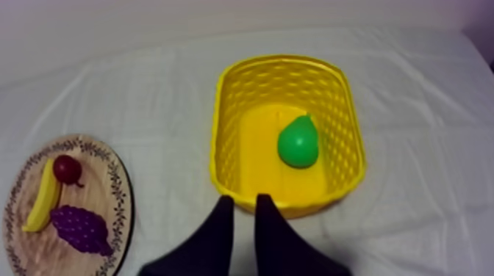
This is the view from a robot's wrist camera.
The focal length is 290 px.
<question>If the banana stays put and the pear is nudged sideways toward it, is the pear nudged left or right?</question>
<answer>Left.</answer>
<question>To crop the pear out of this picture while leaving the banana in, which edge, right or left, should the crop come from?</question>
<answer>Right.</answer>
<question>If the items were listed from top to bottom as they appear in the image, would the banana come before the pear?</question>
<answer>No.</answer>
